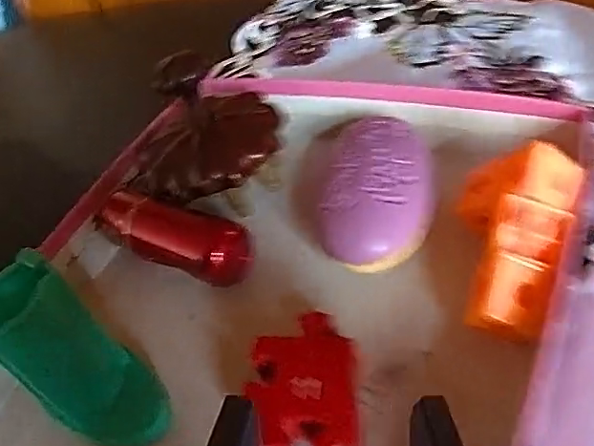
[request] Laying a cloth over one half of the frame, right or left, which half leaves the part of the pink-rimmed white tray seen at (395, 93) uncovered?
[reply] left
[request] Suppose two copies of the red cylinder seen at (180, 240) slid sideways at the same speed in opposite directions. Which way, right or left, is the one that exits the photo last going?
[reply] right
